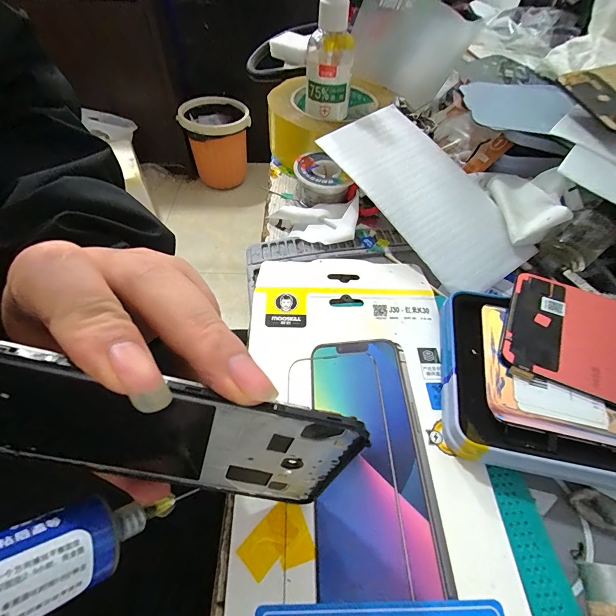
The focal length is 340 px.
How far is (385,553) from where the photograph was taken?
143 millimetres

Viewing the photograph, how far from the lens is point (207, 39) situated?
4.137 feet

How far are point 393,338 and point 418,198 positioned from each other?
0.111 m

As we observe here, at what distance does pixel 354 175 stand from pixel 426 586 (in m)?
0.242

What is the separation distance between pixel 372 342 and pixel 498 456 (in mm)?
83

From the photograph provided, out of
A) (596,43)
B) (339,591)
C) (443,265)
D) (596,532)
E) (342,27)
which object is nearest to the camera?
(339,591)

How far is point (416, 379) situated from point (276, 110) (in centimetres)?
26.2

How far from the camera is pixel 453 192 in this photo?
258 mm

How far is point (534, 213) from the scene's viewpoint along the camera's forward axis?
9.83 inches

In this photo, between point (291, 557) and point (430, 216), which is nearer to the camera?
point (291, 557)

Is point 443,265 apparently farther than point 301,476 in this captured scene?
Yes

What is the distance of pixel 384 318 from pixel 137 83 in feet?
4.814

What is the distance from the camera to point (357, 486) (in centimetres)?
15.7

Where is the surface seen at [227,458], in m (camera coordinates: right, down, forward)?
(-0.031, 0.057, 0.128)

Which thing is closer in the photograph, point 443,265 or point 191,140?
point 443,265

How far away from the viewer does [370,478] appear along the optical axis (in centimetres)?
15.9

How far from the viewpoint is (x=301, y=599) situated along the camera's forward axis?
5.25 inches

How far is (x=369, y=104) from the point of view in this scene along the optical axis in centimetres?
33.3

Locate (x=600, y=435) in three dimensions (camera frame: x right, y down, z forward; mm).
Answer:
(138, 60, 160)

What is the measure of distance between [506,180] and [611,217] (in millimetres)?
75

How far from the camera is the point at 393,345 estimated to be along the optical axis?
0.670ft

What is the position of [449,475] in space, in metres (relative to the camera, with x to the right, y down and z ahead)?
(0.068, 0.080, 0.162)

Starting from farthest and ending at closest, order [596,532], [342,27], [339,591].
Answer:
1. [342,27]
2. [596,532]
3. [339,591]
